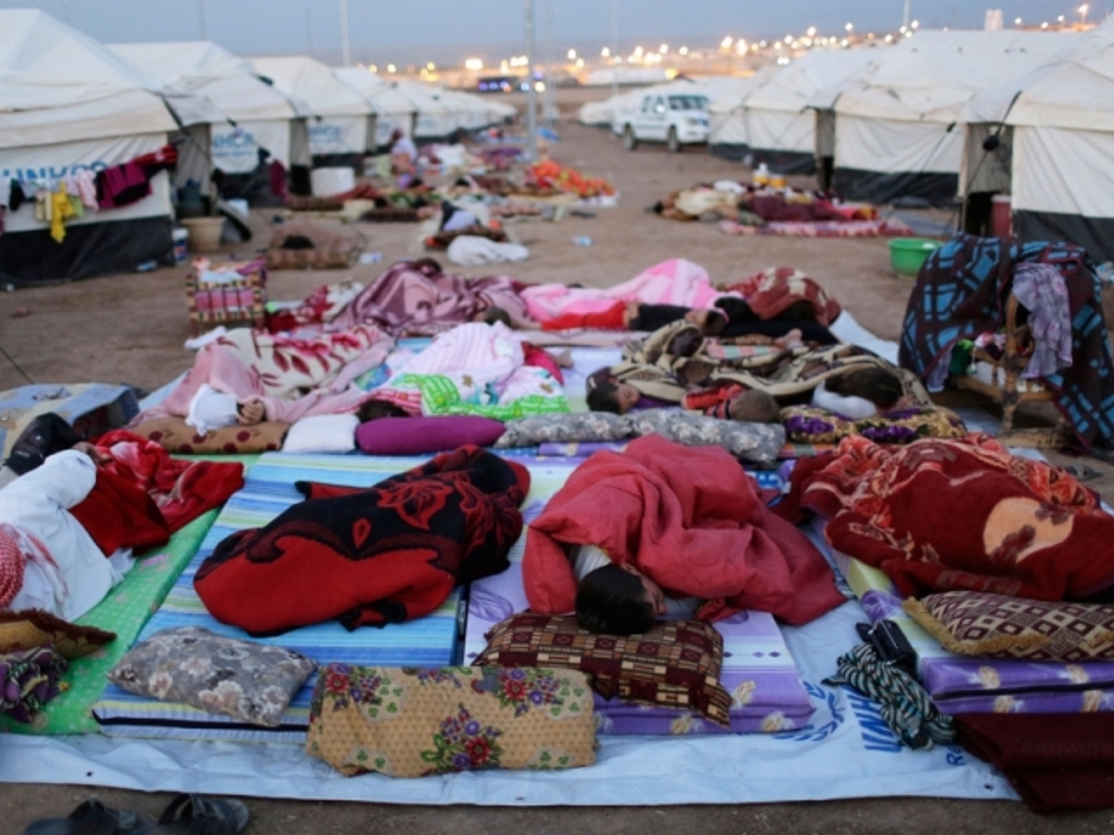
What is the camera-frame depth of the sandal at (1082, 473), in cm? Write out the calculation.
Edge pixels: (1062, 466), (1098, 478)
Real span across the line of sight ≈ 19.3 cm
Apparent span = √((1098 − 1062)² + (478 − 466)²) = 38 px
Focal length ≈ 1040 px
Distance = focal length × real span / apparent span = 1040 × 19.3 / 38 = 528.2 cm
